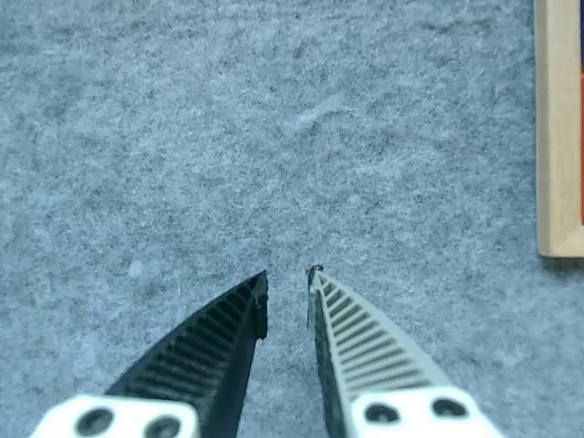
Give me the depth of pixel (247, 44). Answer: The depth is 14.9cm.
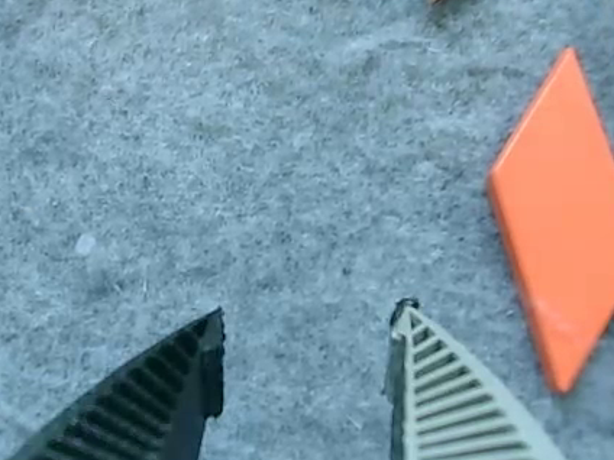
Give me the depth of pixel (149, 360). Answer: The depth is 10.8cm.
